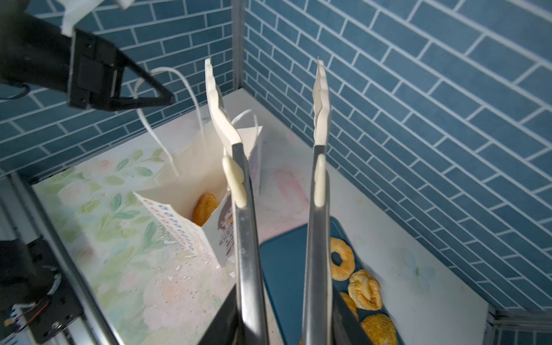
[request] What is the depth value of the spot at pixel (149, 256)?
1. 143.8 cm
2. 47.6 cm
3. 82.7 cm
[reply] 2. 47.6 cm
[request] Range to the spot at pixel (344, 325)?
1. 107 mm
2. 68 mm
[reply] 2. 68 mm
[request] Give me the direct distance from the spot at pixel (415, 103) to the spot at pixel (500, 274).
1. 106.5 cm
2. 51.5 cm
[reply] 2. 51.5 cm
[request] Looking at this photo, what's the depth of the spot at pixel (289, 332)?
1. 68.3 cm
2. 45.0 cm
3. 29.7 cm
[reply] 2. 45.0 cm
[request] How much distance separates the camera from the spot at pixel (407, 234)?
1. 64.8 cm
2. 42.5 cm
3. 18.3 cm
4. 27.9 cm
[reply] 1. 64.8 cm
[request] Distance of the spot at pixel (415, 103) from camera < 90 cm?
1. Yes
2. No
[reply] 1. Yes
